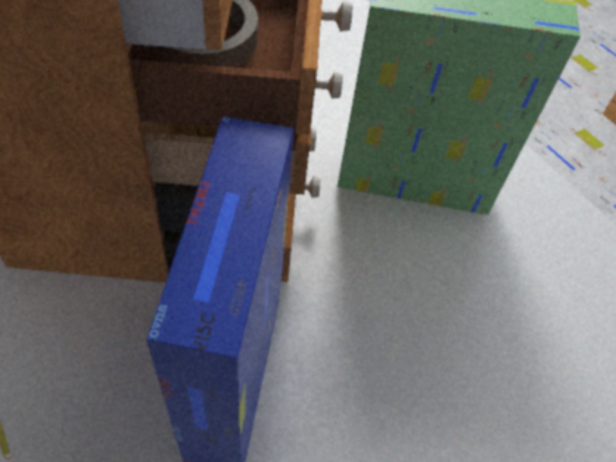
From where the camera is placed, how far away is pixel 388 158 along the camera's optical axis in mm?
758

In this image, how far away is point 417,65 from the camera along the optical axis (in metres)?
0.640

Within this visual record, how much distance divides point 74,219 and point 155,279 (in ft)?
0.425

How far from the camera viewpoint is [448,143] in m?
0.722

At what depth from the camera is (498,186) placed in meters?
0.765

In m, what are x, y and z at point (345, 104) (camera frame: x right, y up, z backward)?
(0.053, 0.183, -0.908)

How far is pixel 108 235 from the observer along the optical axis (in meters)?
0.644

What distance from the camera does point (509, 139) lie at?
2.301ft

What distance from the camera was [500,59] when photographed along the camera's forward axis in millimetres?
619

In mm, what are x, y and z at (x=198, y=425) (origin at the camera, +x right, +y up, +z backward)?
(-86, -151, -491)

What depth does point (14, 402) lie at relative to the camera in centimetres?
62.7

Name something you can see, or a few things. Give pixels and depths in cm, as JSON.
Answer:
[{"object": "box", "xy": [224, 297], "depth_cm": 39.3}]
